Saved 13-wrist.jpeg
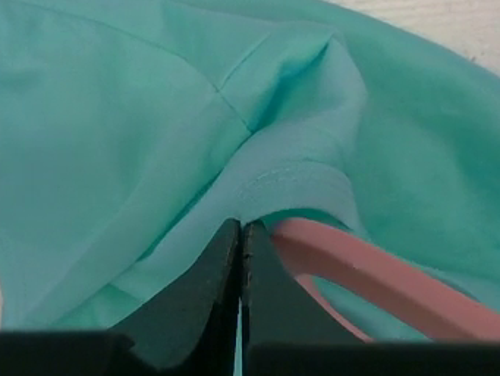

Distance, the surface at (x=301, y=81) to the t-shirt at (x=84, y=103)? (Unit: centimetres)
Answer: roughly 9.6 centimetres
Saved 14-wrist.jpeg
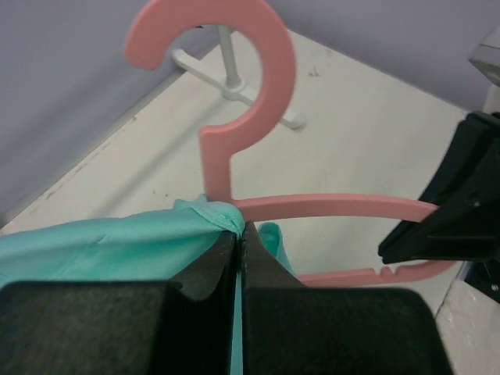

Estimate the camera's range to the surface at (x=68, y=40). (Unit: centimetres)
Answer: roughly 53.9 centimetres
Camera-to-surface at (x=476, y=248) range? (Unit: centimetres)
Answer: roughly 23.8 centimetres
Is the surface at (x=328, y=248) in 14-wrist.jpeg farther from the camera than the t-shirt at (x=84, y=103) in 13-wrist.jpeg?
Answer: yes
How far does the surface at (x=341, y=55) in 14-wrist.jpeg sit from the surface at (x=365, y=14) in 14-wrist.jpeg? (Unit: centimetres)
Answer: roughly 9.7 centimetres
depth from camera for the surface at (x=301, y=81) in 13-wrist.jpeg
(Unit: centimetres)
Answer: roughly 24.3 centimetres
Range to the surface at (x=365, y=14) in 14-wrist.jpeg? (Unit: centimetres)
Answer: roughly 68.5 centimetres
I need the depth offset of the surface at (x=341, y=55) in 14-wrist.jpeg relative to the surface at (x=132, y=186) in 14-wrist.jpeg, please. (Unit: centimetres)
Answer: roughly 13.6 centimetres
